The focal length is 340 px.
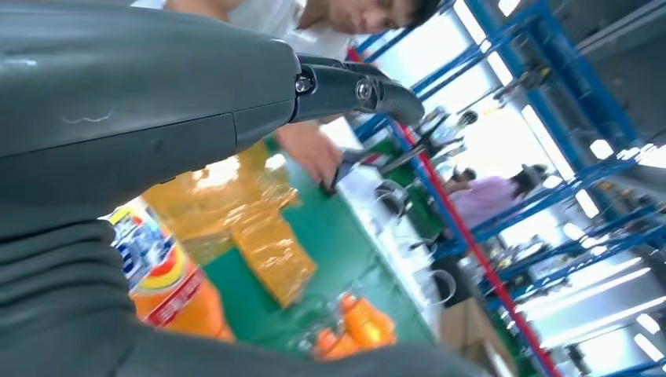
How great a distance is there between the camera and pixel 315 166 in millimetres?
773
